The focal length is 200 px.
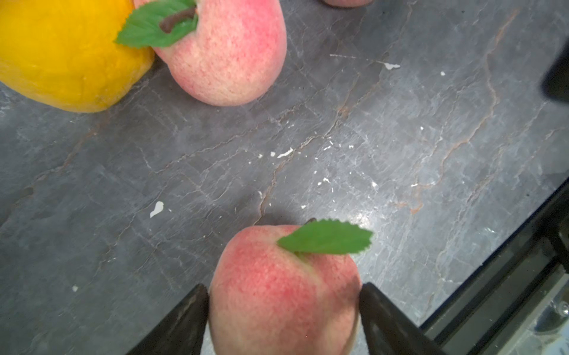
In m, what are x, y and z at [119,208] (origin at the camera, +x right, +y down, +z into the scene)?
(-0.109, 0.018, 0.133)

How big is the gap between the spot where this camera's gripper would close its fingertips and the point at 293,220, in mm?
62

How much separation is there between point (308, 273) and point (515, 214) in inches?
9.52

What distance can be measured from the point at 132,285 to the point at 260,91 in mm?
144

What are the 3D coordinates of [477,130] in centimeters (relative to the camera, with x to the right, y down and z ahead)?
(18.9, -4.5, 19.2)

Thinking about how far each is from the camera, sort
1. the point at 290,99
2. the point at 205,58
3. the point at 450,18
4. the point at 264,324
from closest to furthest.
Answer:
the point at 264,324 < the point at 205,58 < the point at 290,99 < the point at 450,18

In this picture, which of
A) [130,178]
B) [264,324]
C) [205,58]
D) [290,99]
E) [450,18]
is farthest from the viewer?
[450,18]

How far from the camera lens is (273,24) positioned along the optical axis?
9.8 centimetres

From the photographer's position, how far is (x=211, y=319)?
0.279 ft

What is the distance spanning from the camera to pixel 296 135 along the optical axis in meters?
0.159

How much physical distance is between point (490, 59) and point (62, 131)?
37.4 cm

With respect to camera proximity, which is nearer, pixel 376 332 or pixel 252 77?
pixel 376 332

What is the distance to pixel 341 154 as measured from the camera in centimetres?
16.5

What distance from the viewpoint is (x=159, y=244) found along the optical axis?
13.6 cm

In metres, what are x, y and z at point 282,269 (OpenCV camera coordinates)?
(0.000, 0.035, 0.083)

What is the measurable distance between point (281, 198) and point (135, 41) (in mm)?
117

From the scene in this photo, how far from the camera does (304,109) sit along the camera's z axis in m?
0.162

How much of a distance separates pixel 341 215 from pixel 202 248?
0.353ft

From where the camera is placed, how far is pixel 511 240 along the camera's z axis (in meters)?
0.190

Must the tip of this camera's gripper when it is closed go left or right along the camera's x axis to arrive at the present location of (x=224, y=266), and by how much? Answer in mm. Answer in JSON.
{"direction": "left", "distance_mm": 27}

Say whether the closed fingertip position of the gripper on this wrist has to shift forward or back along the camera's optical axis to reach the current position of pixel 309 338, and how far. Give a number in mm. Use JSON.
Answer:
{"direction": "back", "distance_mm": 20}

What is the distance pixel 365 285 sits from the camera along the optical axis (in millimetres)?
89

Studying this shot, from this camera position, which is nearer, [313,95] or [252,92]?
[252,92]

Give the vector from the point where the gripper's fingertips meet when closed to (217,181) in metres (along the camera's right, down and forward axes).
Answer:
(-0.048, -0.049, 0.050)

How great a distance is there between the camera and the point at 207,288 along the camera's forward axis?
0.456 ft

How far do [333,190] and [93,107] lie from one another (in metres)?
0.164
